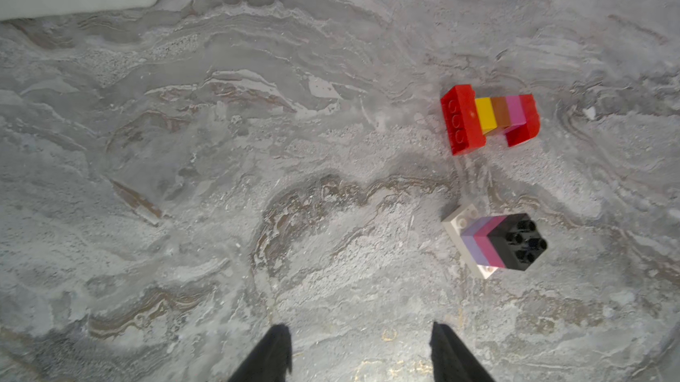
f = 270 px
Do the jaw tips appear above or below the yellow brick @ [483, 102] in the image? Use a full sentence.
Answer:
The jaw tips appear below the yellow brick @ [483, 102] in the image.
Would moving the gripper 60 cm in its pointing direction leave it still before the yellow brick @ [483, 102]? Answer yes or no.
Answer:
No
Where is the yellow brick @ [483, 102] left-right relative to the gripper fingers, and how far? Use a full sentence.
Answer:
The side-to-side move that centers the gripper on the yellow brick @ [483, 102] is 5.0 in right.
